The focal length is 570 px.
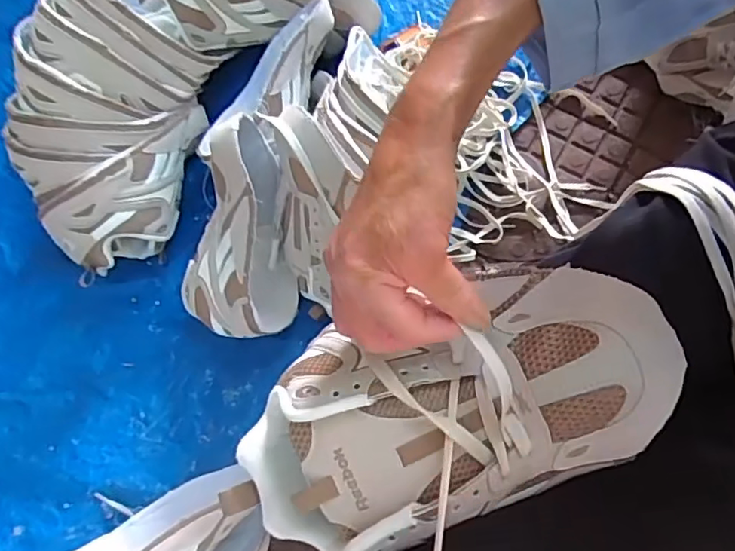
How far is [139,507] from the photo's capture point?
69.1 centimetres

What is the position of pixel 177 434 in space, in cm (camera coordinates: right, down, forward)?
(-21.7, 18.7, 71.6)

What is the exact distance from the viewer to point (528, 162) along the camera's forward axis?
74.5cm

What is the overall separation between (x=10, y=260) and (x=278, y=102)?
41.4 cm

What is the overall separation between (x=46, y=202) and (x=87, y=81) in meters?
0.14

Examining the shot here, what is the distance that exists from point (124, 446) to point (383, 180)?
23.25 inches

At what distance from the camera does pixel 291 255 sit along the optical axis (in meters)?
0.65

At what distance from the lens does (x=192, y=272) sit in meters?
0.64

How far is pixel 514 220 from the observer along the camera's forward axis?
730 mm

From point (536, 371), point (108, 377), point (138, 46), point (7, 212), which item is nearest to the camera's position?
point (536, 371)

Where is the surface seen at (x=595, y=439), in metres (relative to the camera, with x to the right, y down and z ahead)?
(0.118, 0.084, 0.279)

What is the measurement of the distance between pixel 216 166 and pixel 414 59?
1.102 ft

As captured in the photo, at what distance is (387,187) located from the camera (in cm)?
25.7

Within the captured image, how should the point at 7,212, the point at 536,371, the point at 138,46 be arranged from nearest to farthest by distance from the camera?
the point at 536,371 < the point at 138,46 < the point at 7,212

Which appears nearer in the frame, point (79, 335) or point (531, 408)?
point (531, 408)

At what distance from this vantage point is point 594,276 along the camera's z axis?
0.962 ft

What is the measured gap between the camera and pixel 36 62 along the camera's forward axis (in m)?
0.65

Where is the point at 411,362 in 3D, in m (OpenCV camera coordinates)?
(0.024, 0.046, 0.302)

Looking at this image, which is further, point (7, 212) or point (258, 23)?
point (7, 212)

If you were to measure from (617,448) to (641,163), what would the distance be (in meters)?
0.57

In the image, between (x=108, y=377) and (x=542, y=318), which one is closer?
(x=542, y=318)

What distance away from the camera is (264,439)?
0.35 meters
